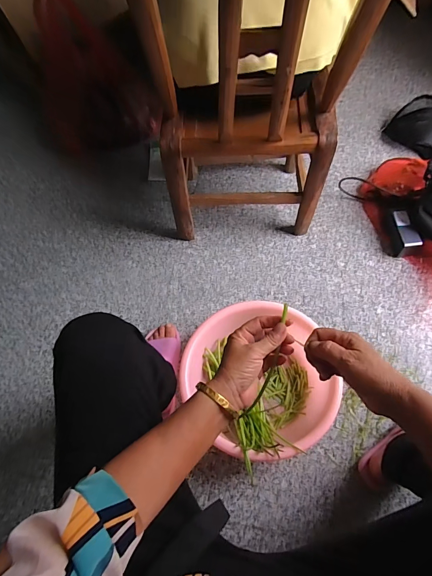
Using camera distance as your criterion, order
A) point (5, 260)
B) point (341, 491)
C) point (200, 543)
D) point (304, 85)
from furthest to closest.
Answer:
point (5, 260), point (304, 85), point (341, 491), point (200, 543)

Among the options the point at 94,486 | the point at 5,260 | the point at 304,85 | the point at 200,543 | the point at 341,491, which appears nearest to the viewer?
the point at 94,486

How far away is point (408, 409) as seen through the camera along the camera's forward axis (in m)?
0.304

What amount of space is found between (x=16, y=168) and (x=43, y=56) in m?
0.348

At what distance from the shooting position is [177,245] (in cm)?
94.6

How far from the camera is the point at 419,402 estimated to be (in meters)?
0.299

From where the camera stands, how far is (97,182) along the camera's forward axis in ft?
3.562

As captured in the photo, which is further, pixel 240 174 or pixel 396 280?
pixel 240 174

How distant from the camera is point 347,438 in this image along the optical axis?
66.5 cm

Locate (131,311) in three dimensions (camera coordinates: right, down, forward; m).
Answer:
(-0.221, 0.064, 0.849)

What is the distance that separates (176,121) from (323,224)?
478mm

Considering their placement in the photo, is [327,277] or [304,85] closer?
[304,85]

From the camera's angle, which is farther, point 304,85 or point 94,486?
point 304,85

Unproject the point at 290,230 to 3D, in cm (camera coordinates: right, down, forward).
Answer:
(21.4, -16.1, 94.8)

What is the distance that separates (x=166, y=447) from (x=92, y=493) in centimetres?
7.6

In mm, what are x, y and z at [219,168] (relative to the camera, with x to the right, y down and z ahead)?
(12, -374, 1073)

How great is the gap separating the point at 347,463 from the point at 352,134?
100.3 centimetres

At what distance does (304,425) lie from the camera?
26.70 inches

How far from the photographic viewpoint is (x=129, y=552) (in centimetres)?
27.3

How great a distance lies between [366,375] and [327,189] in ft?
2.648

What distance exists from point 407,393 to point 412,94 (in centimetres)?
127.2

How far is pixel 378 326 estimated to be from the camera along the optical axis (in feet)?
2.575

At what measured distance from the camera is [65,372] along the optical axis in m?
0.353
